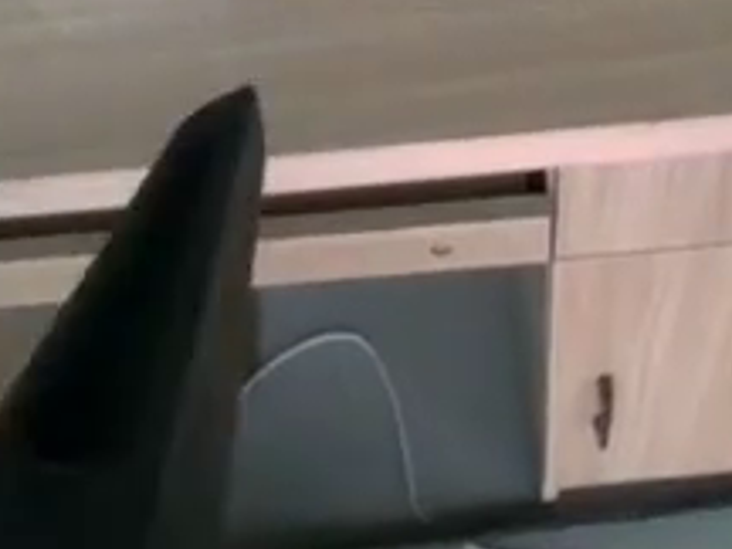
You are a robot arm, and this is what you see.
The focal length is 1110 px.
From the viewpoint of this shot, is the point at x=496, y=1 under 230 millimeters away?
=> no
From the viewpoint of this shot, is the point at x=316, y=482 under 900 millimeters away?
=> no
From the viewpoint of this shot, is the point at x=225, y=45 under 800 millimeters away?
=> yes
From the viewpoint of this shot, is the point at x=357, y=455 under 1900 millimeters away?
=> yes
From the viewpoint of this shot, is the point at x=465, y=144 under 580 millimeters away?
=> yes
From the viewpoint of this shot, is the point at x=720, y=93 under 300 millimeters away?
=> no
